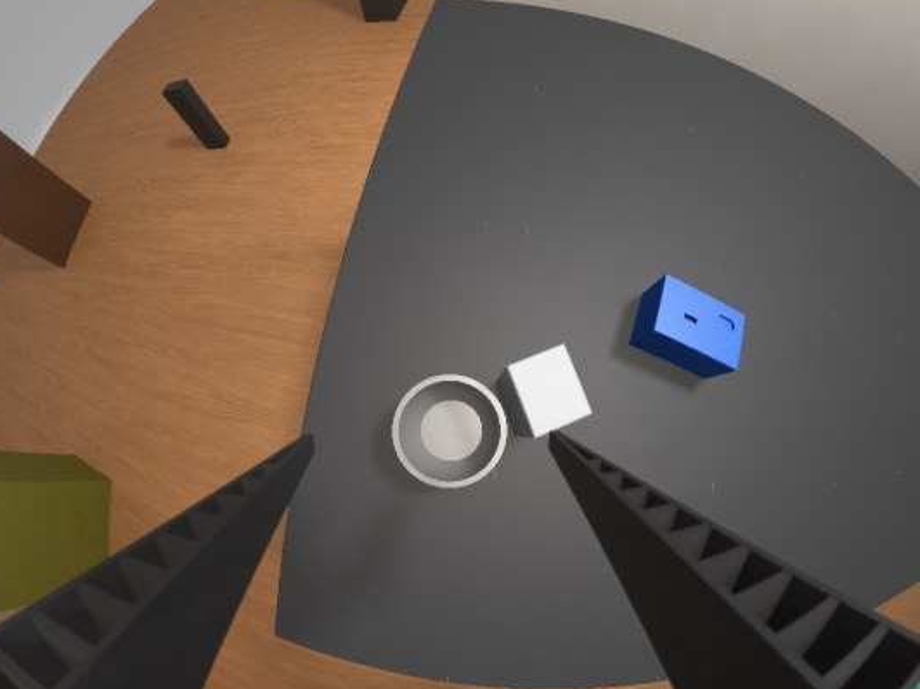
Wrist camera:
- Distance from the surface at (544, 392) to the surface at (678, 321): 12cm
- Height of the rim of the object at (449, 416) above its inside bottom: 4cm
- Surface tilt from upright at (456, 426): 90 degrees
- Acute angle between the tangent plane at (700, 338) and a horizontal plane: 1 degree
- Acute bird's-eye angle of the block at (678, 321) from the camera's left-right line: 23 degrees
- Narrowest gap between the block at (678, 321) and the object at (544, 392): 8cm
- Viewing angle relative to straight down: 12 degrees
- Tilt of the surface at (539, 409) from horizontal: 0 degrees
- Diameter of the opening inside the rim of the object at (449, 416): 6cm
